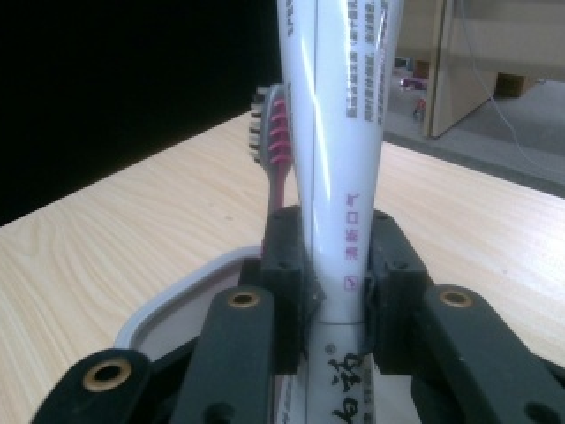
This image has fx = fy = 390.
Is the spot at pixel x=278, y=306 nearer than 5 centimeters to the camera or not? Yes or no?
no

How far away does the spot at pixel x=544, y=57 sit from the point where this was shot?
roughly 124.1 centimeters

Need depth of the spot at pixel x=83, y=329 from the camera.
roughly 28.5 centimeters

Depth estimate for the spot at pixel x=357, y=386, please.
roughly 8.4 centimeters

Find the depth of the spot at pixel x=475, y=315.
roughly 6.5 centimeters

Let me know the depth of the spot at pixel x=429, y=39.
roughly 149.6 centimeters

